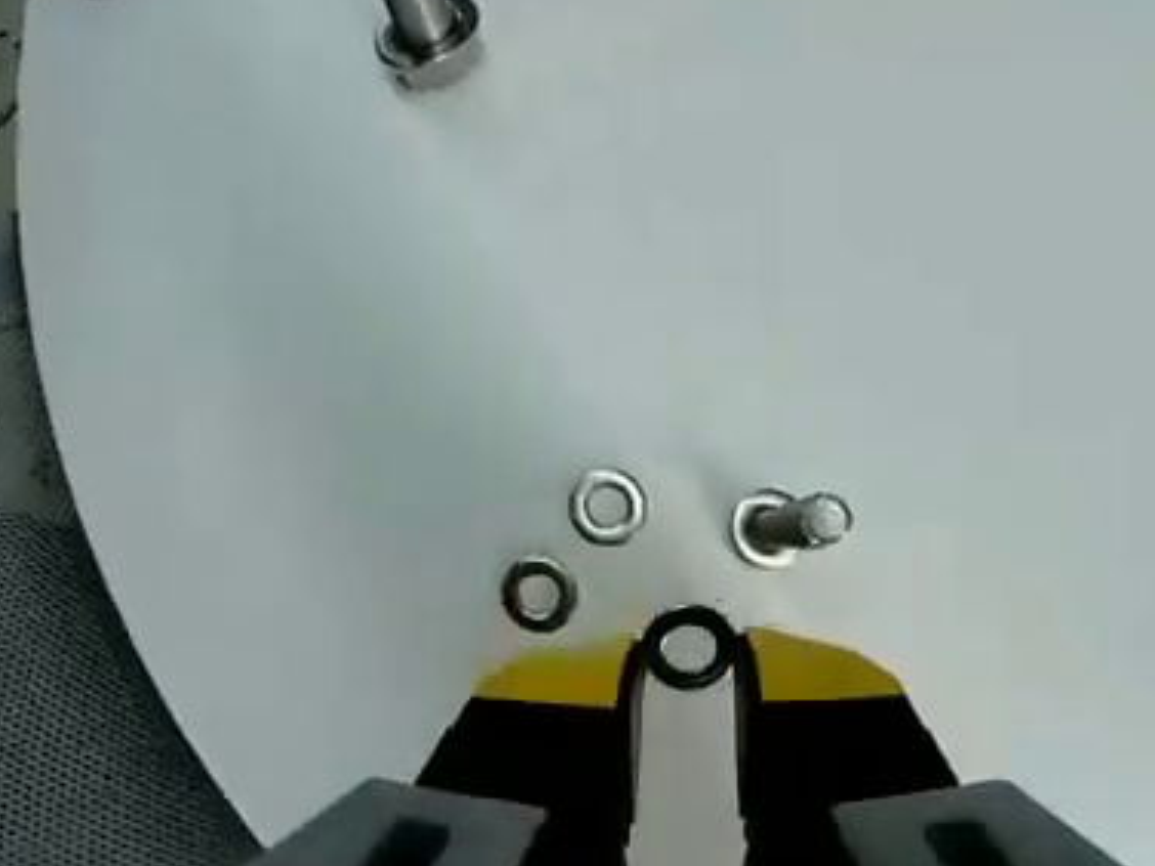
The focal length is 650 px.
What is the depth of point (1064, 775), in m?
0.139
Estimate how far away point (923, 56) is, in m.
0.208
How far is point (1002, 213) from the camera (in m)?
0.190
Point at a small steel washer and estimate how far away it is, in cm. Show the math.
Position in the image: (606, 480)
Edges: (581, 535), (635, 480)
Apparent size = √((635 - 581)² + (535 - 480)²) = 77 px
Real size ≈ 2.0 cm
Depth = focal length · real size / apparent size = 650 · 2.0 / 77 = 16.9 cm
